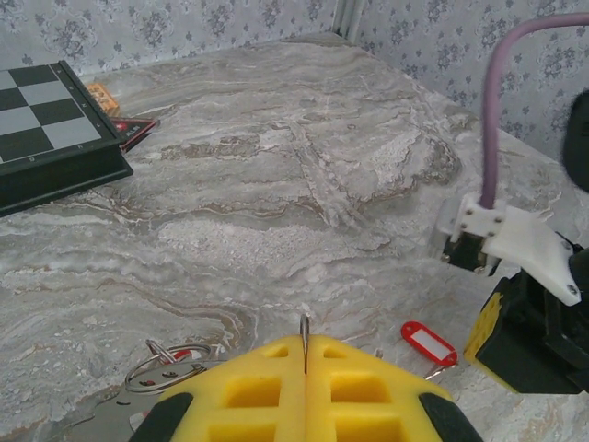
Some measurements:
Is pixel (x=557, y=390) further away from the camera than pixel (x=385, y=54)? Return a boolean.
False
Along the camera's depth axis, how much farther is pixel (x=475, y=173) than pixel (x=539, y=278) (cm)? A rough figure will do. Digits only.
30
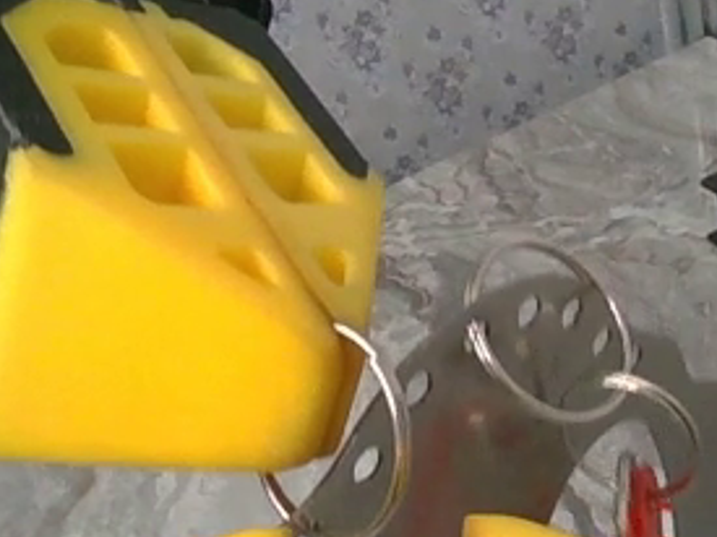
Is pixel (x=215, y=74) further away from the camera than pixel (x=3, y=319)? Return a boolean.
True
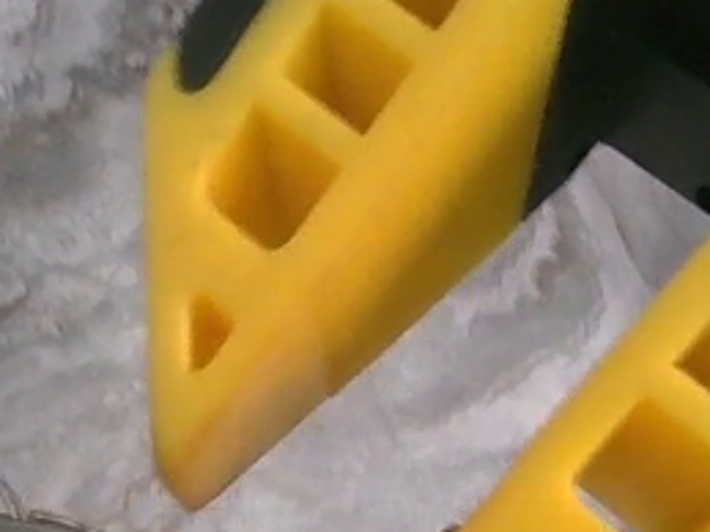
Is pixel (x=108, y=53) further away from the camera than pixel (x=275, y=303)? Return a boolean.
True
